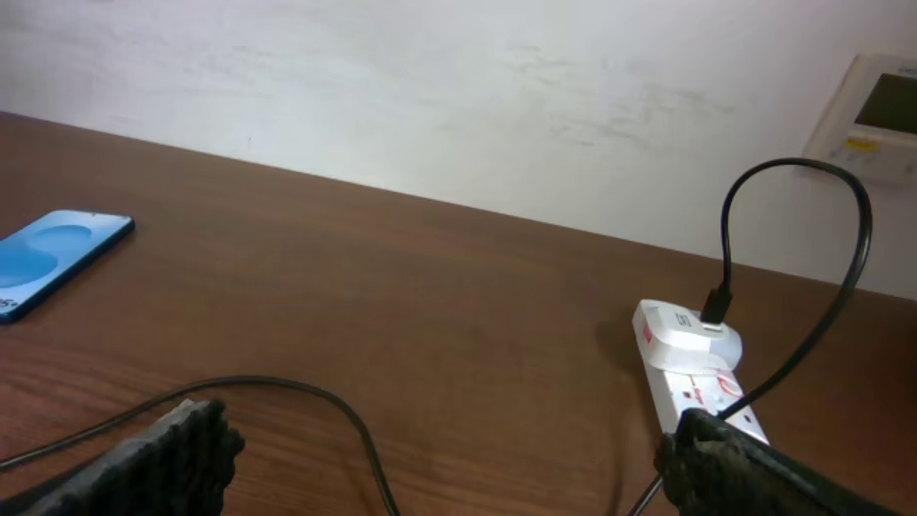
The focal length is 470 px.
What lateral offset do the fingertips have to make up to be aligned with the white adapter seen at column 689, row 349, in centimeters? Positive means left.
-17.1
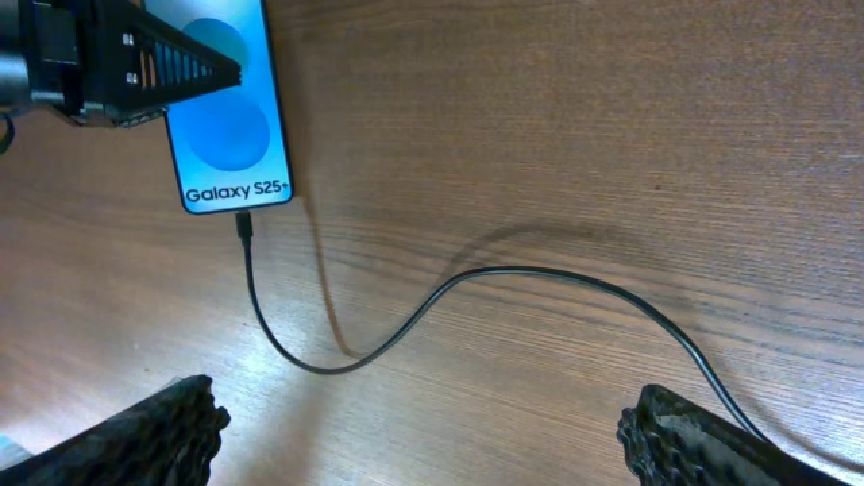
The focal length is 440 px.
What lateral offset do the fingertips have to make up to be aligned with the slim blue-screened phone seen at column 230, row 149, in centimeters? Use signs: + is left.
14.2
